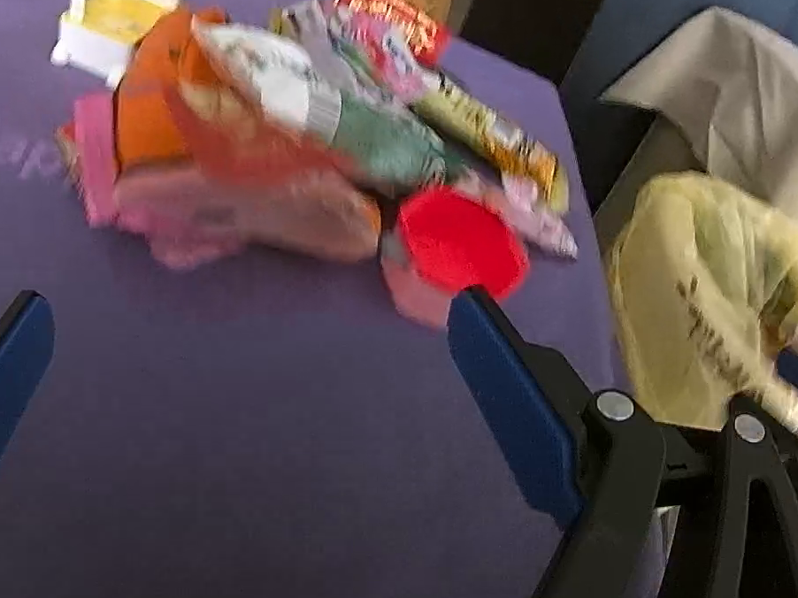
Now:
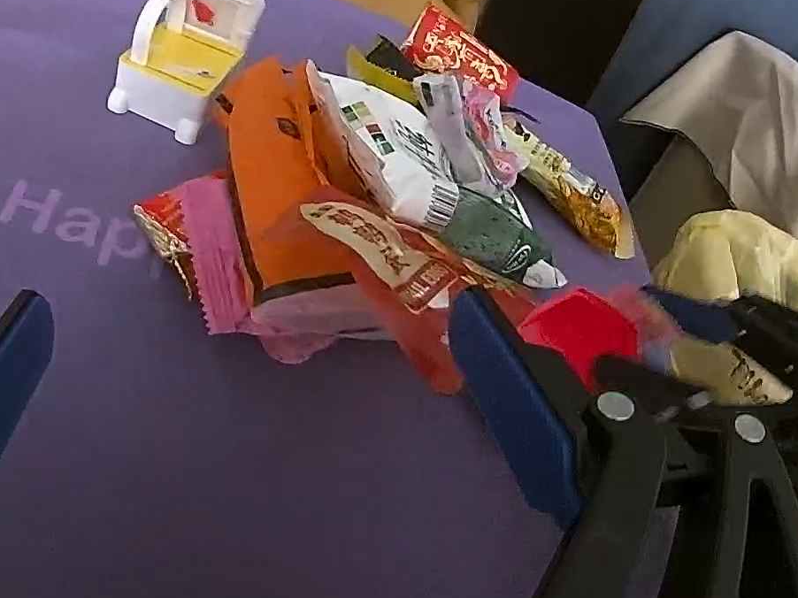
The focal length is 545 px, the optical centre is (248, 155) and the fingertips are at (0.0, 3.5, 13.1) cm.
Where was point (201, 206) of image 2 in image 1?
[89, 114]
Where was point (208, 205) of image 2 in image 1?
[97, 120]
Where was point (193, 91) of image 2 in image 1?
[121, 41]
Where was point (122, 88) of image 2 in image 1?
[64, 42]
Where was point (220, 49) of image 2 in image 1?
[157, 8]
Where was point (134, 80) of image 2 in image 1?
[74, 35]
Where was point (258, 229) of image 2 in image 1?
[133, 136]
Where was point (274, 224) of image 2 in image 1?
[149, 132]
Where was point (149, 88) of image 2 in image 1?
[87, 41]
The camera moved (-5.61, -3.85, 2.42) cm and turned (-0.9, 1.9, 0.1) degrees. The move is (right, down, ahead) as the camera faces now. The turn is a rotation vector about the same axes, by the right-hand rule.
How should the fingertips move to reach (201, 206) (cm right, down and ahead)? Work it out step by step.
Match in image 1: (89, 114)
Lens distortion: small
Without the rotation = (89, 114) rotated by (0.9, -1.9, -0.1) degrees = (69, 105)
Disparity in x = 69 - 201 = -132 px
Pixels from centre = 69 - 248 = -179 px
Depth = (focal length × move right - pixels from centre × move ahead) / disparity = (545 × (-5.61) - (-179) × 2.42) / (-132) = (-3057.45 - (-433.18)) / (-132) = -2624.27 / (-132) = 19.9 cm
Right of the camera = (x - centre x) × depth / focal length = (201 - 248) × 19.9 / 545 = -1.7 cm
Down from the camera = (y - centre y) × depth / focal length = (206 - 155) × 19.9 / 545 = 1.9 cm
Offset = (right, down, depth) - fingertips = (-1.7, 1.9, 19.9) - (0.0, 3.5, 13.1) = (-1.7, -1.6, 6.8) cm
Between the fingers? no
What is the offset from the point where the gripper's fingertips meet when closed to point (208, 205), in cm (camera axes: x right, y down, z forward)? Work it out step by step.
Match in image 1: (97, 120)
Lens distortion: small
Without the rotation = (97, 120) rotated by (0.9, -1.9, -0.1) degrees = (77, 111)
Disparity in x = 77 - 208 = -131 px
Pixels from centre = 77 - 248 = -171 px
Depth = (focal length × move right - pixels from centre × move ahead) / disparity = (545 × (-5.61) - (-171) × 2.42) / (-131) = (-3057.45 - (-413.82)) / (-131) = -2643.63 / (-131) = 20.2 cm
Right of the camera = (x - centre x) × depth / focal length = (208 - 248) × 20.2 / 545 = -1.5 cm
Down from the camera = (y - centre y) × depth / focal length = (205 - 155) × 20.2 / 545 = 1.9 cm
Offset = (right, down, depth) - fingertips = (-1.5, 1.9, 20.2) - (0.0, 3.5, 13.1) = (-1.5, -1.6, 7.1) cm
Between the fingers? no
